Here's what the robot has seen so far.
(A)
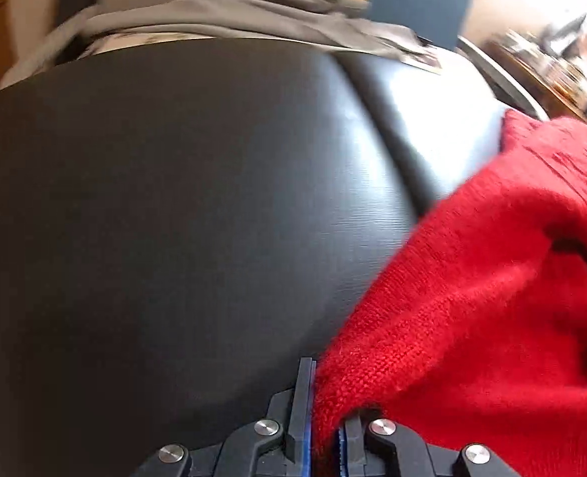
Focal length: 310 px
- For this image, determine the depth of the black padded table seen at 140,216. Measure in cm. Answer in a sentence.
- In this image, the depth of the black padded table seen at 140,216 is roughly 16.9 cm.
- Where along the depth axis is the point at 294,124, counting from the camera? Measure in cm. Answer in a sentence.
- The z-distance from the camera to the point at 294,124 is 24.6 cm.
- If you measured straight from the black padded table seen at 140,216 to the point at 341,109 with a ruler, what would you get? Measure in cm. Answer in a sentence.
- The estimated distance from the point at 341,109 to the black padded table seen at 140,216 is 20.7 cm.
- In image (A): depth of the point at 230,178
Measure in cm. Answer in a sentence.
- The distance from the camera to the point at 230,178 is 19.7 cm.
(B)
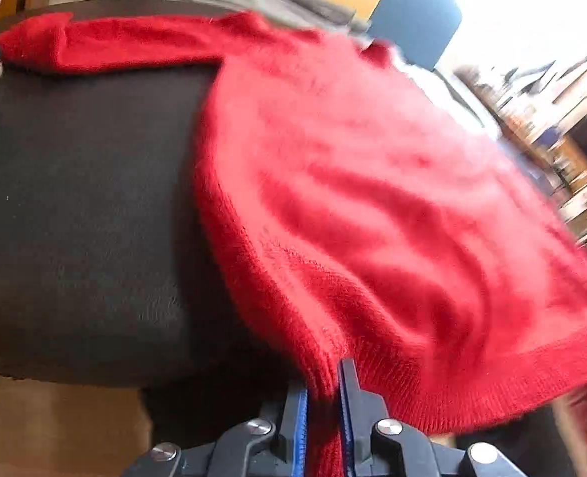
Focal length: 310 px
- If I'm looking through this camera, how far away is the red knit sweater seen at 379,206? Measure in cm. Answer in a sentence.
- In this image, the depth of the red knit sweater seen at 379,206 is roughly 20.5 cm.
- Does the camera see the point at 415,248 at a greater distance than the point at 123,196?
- Yes.
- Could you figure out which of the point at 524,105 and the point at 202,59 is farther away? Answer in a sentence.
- When the point at 524,105 and the point at 202,59 are compared by camera distance, the farther is the point at 524,105.
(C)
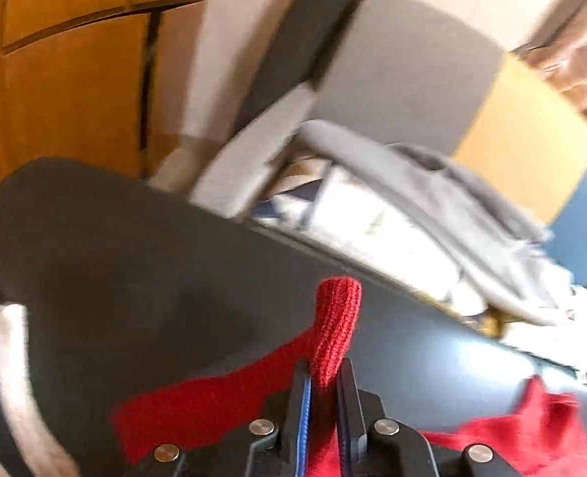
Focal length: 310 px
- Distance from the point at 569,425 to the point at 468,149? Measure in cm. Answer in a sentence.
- The point at 468,149 and the point at 569,425 sit about 65.9 cm from each other.
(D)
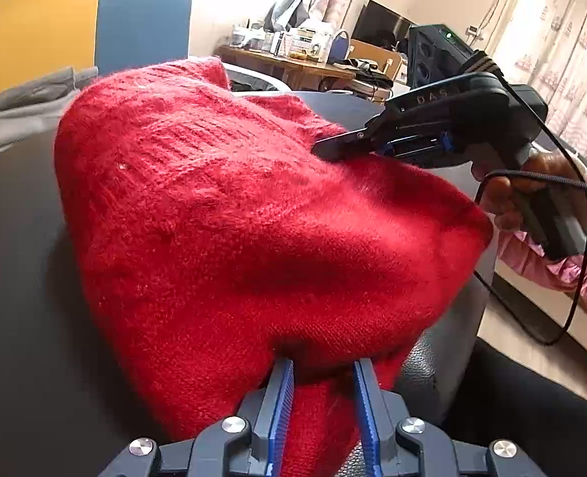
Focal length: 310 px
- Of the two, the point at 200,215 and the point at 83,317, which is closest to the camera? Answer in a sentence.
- Between the point at 200,215 and the point at 83,317, the lens is nearest to the point at 200,215.
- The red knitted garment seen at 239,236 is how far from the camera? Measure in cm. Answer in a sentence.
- The red knitted garment seen at 239,236 is at a depth of 11.1 cm.
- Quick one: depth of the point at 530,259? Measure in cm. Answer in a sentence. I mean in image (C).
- The point at 530,259 lies at roughly 63.6 cm from the camera.
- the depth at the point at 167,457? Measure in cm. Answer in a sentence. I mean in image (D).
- In camera coordinates, the point at 167,457 has a depth of 6.1 cm.
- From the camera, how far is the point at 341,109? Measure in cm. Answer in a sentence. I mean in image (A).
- The photo places the point at 341,109 at a depth of 27.8 cm.
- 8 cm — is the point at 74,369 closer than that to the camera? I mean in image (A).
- No.
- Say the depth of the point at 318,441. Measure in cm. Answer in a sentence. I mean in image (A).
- Measured from the camera, the point at 318,441 is 7.6 cm away.
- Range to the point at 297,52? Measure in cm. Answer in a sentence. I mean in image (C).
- The scene depth at the point at 297,52 is 72.0 cm.
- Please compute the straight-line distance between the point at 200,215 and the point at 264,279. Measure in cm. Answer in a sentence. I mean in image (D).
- A string stretched from the point at 200,215 to the point at 264,279 would measure 3.4 cm.
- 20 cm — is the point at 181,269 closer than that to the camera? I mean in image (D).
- Yes.
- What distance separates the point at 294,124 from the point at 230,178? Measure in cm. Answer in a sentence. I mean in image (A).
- The real-world distance between the point at 294,124 and the point at 230,178 is approximately 8.6 cm.
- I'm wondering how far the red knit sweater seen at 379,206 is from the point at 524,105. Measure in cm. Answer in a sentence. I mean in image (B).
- Taking depth into account, the point at 524,105 and the red knit sweater seen at 379,206 are 168.5 cm apart.
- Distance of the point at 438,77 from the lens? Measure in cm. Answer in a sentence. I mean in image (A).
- From the lens, the point at 438,77 is about 41.2 cm away.
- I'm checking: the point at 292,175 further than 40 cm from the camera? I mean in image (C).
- Yes.
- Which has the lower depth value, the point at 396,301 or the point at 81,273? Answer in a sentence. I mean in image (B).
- Between the point at 81,273 and the point at 396,301, the nearer to the camera turns out to be the point at 81,273.
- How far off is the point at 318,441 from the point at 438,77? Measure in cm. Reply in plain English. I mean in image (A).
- Straight-line distance, the point at 438,77 to the point at 318,441: 52.1 cm.
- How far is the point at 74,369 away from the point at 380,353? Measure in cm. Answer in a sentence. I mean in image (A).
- The point at 380,353 lies at a distance from the point at 74,369 of about 14.2 cm.
